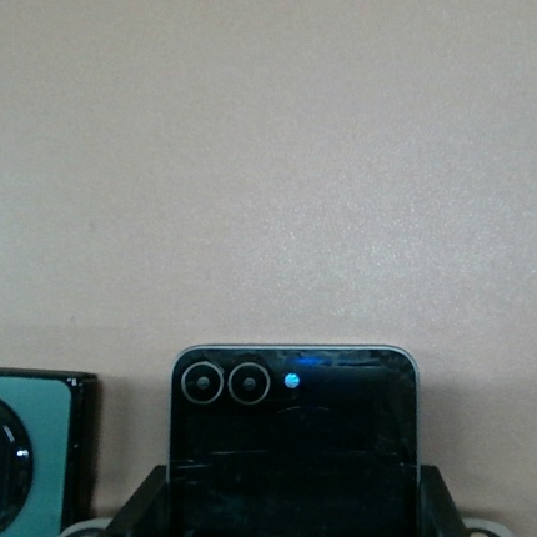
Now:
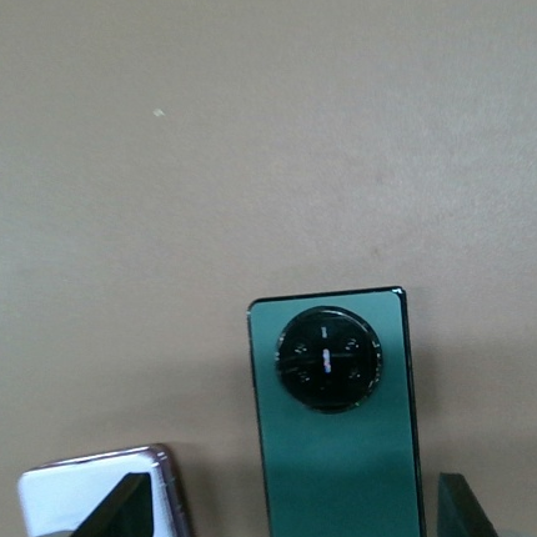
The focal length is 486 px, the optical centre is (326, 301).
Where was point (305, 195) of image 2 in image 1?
out of view
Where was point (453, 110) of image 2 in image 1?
[196, 149]
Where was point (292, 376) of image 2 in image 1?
out of view
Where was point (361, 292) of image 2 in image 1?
[21, 376]
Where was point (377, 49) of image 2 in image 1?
[113, 56]
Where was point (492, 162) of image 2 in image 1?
[235, 224]
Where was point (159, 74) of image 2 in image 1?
out of view
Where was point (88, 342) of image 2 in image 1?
out of view
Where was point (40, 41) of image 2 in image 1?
out of view
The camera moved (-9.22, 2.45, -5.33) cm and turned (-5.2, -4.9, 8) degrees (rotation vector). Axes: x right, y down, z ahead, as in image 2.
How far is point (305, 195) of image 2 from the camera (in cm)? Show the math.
Match in image 1: out of view, so can't triangulate
Estimated depth ≈ 22.0 cm
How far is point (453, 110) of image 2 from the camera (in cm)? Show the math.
Match in image 1: (196, 149)
Lens distortion: small
Without the rotation = (196, 149) rotated by (5.2, 4.9, -8) degrees = (213, 120)
Shift in x = 213 - 453 = -240 px
Pixels from centre = 213 - 326 = -113 px
Depth = (focal length * move right - pixels from centre * move ahead) / shift = (486 * (-9.22) - (-113) * (-5.33)) / (-240) = (-4480.92 - 602.29) / (-240) = -5083.21 / (-240) = 21.2 cm
